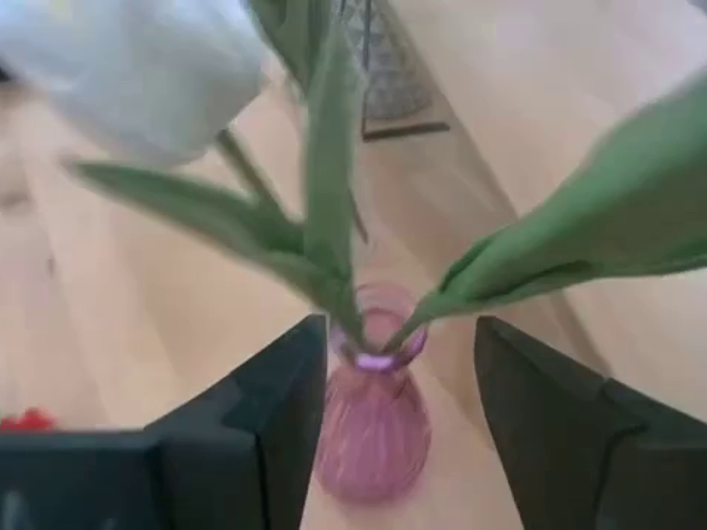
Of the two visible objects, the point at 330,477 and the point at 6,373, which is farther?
the point at 6,373

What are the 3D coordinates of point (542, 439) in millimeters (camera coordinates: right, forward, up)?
(30, 75, -28)

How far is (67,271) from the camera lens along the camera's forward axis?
0.354m

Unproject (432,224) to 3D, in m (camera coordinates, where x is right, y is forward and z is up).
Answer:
(0.064, 0.388, 0.033)

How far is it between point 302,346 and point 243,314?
258mm

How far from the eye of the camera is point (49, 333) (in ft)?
1.061

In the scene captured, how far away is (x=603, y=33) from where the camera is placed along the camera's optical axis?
288 mm

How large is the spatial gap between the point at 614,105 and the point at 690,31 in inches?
4.26

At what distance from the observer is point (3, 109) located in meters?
0.467

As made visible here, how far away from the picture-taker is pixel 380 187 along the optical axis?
41.2 cm

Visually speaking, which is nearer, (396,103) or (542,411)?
(542,411)

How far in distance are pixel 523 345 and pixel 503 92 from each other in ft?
0.653

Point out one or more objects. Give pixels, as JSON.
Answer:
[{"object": "pink vase", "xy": [374, 412]}]

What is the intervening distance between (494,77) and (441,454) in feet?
0.711

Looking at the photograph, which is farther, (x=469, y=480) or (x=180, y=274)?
(x=180, y=274)

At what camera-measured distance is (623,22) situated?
29.6 centimetres

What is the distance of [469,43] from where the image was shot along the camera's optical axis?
0.278 metres

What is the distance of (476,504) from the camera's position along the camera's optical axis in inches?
10.41
